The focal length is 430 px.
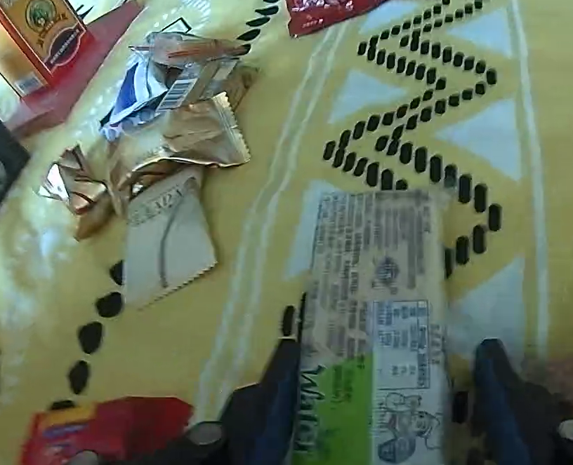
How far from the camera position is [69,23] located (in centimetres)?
36.1

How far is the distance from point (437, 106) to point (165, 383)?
14.9cm

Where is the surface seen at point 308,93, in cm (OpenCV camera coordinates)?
(0.9, -6.7, 20.3)

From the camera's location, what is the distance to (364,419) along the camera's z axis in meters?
0.089

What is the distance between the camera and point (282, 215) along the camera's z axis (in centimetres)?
16.5

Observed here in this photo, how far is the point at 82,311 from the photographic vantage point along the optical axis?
18.9 centimetres

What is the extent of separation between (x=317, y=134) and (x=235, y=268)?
0.222 ft

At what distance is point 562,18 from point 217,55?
0.201 meters

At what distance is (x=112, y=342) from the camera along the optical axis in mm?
169

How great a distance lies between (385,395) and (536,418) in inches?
1.34

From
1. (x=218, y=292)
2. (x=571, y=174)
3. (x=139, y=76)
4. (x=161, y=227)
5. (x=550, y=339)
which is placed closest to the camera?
(x=550, y=339)

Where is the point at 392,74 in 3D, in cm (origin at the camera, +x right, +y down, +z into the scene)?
(4.6, -7.3, 18.5)

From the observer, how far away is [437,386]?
3.44 inches

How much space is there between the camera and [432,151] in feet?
0.492

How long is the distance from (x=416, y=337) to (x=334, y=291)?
0.026 metres

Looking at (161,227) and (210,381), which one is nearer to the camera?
(210,381)

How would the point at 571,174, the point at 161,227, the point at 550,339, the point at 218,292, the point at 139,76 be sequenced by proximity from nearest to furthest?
the point at 550,339 → the point at 571,174 → the point at 218,292 → the point at 161,227 → the point at 139,76

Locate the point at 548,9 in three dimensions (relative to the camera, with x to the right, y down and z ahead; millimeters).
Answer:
(126, -117, 167)

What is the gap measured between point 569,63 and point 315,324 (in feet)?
0.494

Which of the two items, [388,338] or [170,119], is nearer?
[388,338]

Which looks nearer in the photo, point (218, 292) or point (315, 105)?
point (218, 292)

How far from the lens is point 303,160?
177 millimetres

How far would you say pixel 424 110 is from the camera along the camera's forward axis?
0.163m
